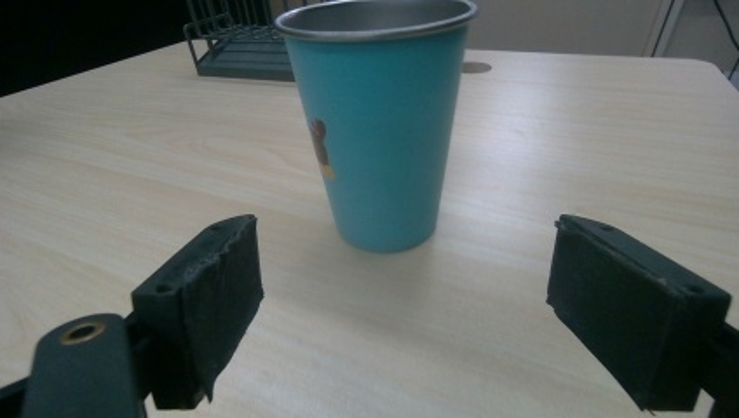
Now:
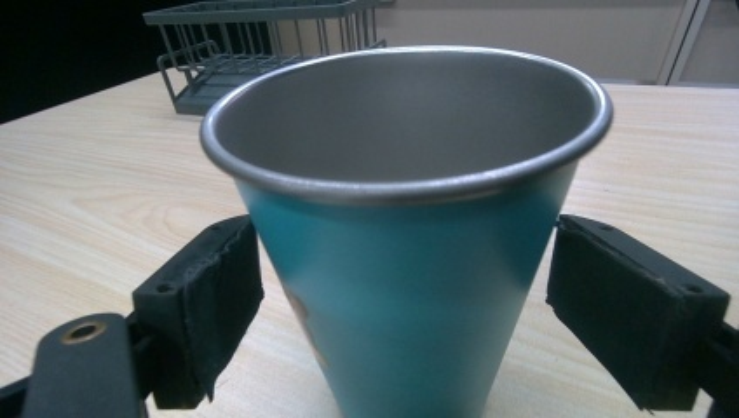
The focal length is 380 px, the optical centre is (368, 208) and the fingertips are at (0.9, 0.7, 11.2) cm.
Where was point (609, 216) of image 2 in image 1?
[545, 140]
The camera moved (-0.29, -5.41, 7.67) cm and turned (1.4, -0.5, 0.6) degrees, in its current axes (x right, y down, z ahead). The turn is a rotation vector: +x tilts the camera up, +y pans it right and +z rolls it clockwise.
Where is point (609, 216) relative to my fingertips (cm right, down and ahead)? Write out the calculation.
In image 1: (545, 140)
Lens distortion: small
Without the rotation = (545, 140) rotated by (-1.4, 0.5, -0.6) degrees = (548, 147)
Disparity in y = 147 − 216 = -69 px
Pixels from centre = 147 − 208 = -61 px
Depth = (focal length × move down − pixels from centre × move ahead) ÷ disparity = (380 × (-5.41) − (-61) × 7.67) ÷ (-69) = (-2055.8 − (-467.87)) ÷ (-69) = -1587.93 ÷ (-69) = 23.0 cm
Right of the camera = (x − centre x) × depth ÷ focal length = (609 − 368) × 23.0 ÷ 380 = 14.6 cm
Down from the camera = (y − centre y) × depth ÷ focal length = (216 − 208) × 23.0 ÷ 380 = 0.5 cm
Offset = (right, down, depth) − fingertips = (14.6, 0.5, 23.0) − (0.9, 0.7, 11.2) = (13.7, -0.2, 11.8) cm
Between the fingers? no
